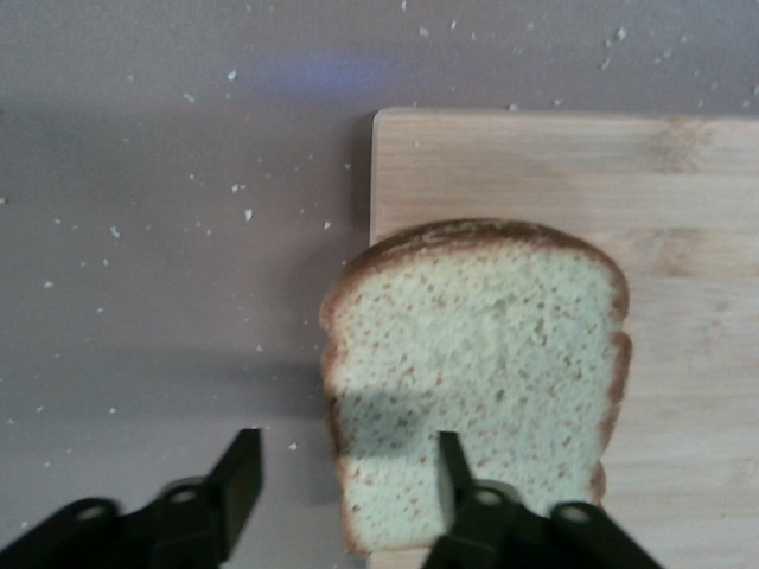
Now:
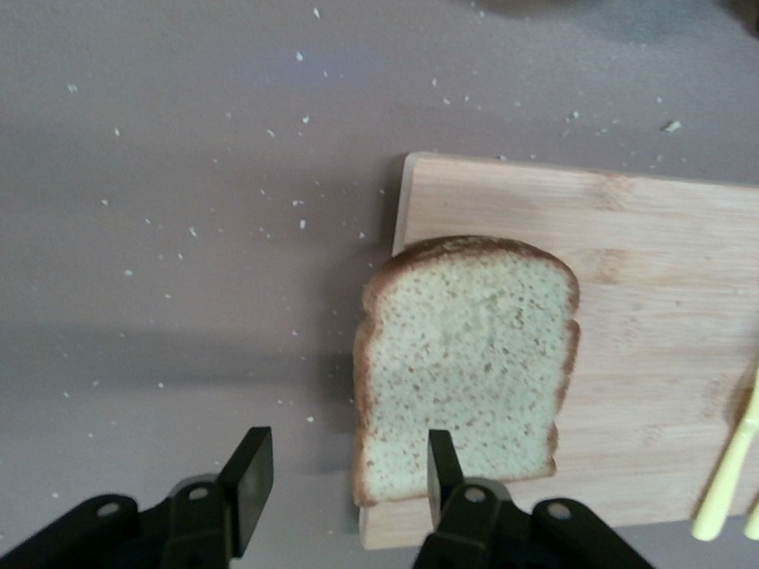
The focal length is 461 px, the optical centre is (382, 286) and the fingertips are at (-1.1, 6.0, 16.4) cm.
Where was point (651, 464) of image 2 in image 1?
[745, 504]
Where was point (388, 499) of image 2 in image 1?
[384, 548]
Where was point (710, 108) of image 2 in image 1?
out of view
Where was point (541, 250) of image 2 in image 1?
[570, 236]
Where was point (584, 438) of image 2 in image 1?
[646, 473]
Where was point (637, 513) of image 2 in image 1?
[724, 562]
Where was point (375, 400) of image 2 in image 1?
[351, 438]
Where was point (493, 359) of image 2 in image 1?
[507, 385]
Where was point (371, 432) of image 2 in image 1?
[352, 473]
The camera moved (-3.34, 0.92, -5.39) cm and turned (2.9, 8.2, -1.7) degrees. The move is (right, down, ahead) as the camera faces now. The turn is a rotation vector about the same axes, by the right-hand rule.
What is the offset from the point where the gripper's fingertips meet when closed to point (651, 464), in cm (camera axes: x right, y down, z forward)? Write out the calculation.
In image 1: (745, 504)
Lens distortion: small
Without the rotation = (745, 504) rotated by (-2.9, -8.2, 1.7) degrees = (649, 520)
Parallax in y = 520 - 464 = 56 px
Pixels from centre = 520 - 286 = 234 px
Depth = (focal length × move down - pixels from centre × move ahead) / parallax = (461 × 0.92 - 234 × (-5.39)) / 56 = (424.12 - (-1261.26)) / 56 = 1685.38 / 56 = 30.1 cm
Right of the camera ≈ 17.9 cm
Down from the camera ≈ 11.7 cm
Offset = (right, down, depth) - fingertips = (17.9, 11.7, 30.1) - (-1.1, 6.0, 16.4) = (19.0, 5.7, 13.7) cm
Would closing now pinch that exact spot? no
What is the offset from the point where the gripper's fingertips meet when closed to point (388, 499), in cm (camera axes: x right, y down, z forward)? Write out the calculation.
In image 1: (384, 548)
Lens distortion: small
Without the rotation = (384, 548) rotated by (-2.9, -8.2, 1.7) degrees = (308, 582)
Parallax in y = 582 - 499 = 83 px
Pixels from centre = 582 - 286 = 296 px
Depth = (focal length × move down - pixels from centre × move ahead) / parallax = (461 × 0.92 - 296 × (-5.39)) / 83 = (424.12 - (-1595.44)) / 83 = 2019.56 / 83 = 24.3 cm
Right of the camera = (x - centre x) × depth / focal length = (388 - 382) × 24.3 / 461 = 0.3 cm
Down from the camera = (y - centre y) × depth / focal length = (499 - 286) × 24.3 / 461 = 11.2 cm
Offset = (right, down, depth) - fingertips = (0.3, 11.2, 24.3) - (-1.1, 6.0, 16.4) = (1.4, 5.2, 7.9) cm
Would closing now pinch that exact spot? no
